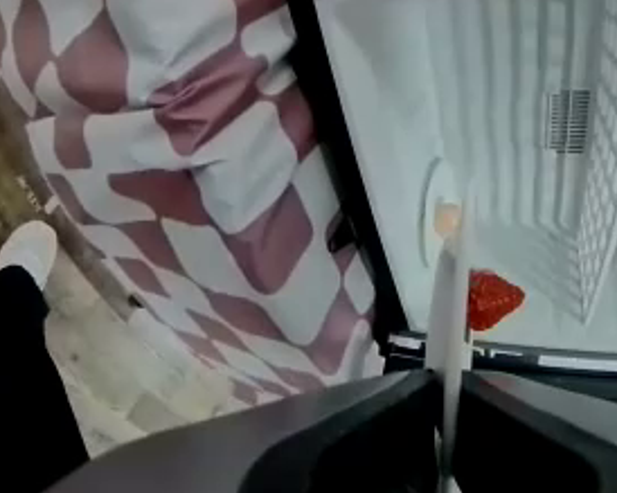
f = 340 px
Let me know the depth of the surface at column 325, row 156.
It's roughly 31.0 cm from the lens.
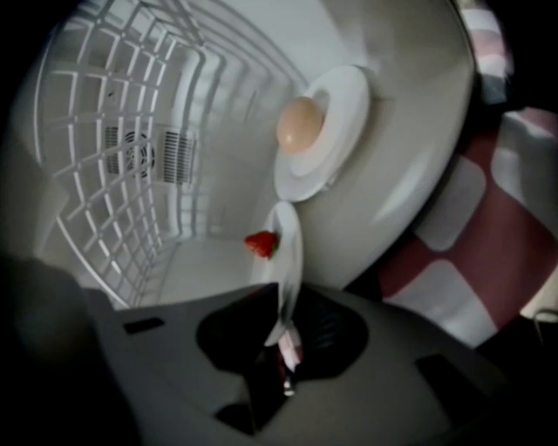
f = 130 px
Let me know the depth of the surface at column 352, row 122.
It's roughly 7.4 cm from the lens.
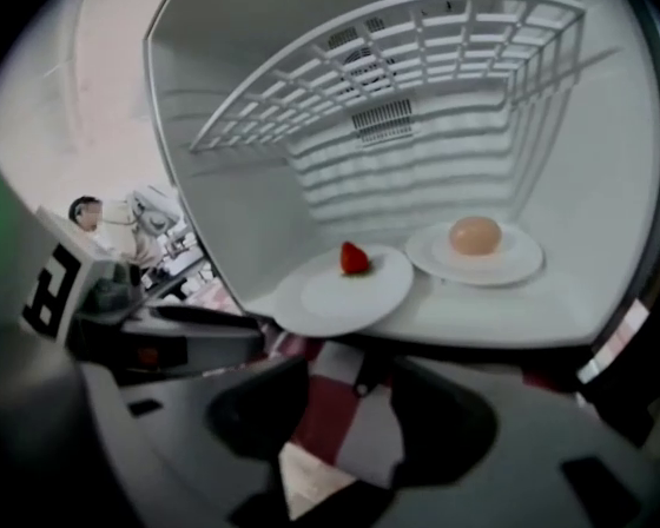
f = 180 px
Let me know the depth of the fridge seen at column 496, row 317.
It's roughly 9.9 cm from the lens.
